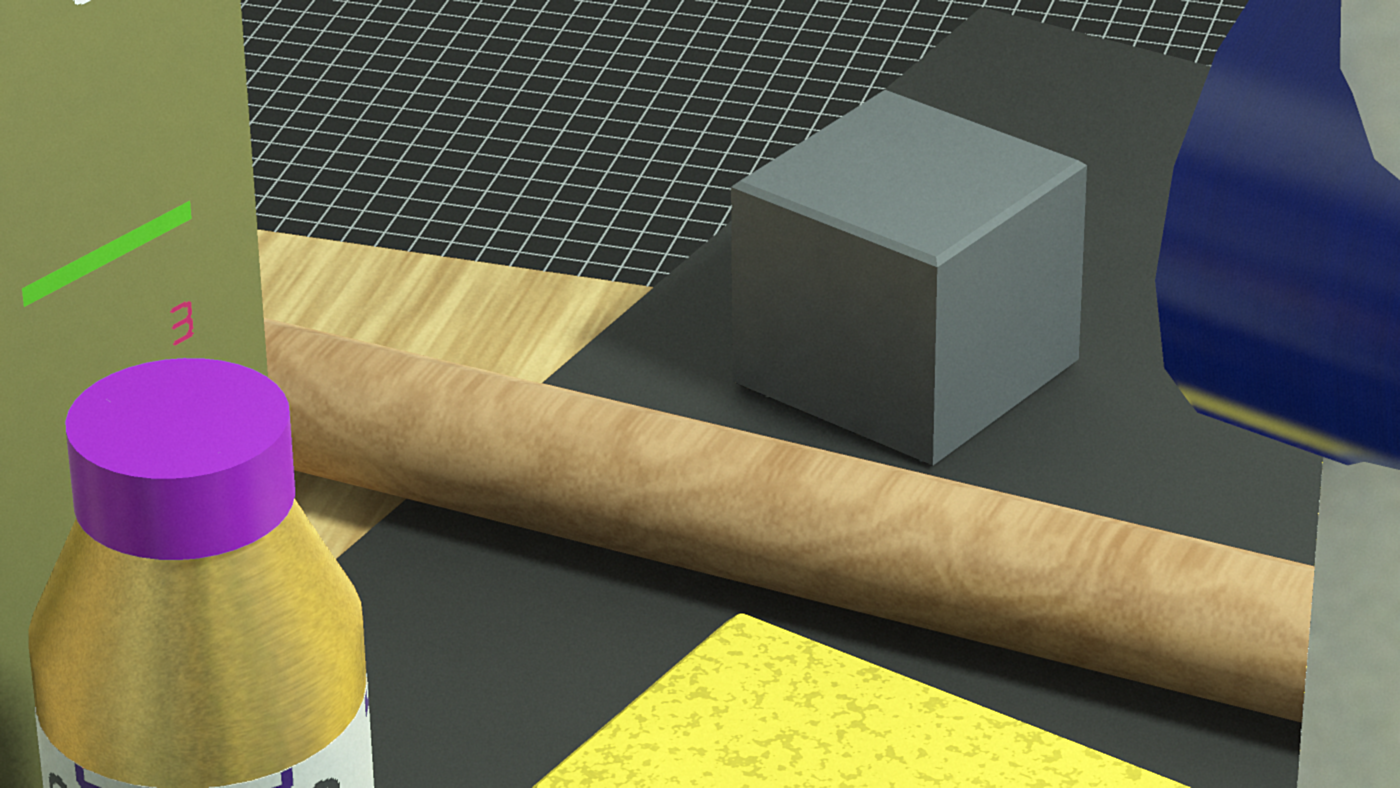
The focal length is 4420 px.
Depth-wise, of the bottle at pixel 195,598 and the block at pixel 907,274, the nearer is the bottle.
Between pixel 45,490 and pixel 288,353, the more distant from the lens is pixel 288,353.
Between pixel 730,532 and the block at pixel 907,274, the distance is 60 mm.
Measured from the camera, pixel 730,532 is 738 mm away.
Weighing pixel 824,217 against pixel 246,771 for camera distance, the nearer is pixel 246,771.
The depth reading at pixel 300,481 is 786 mm.
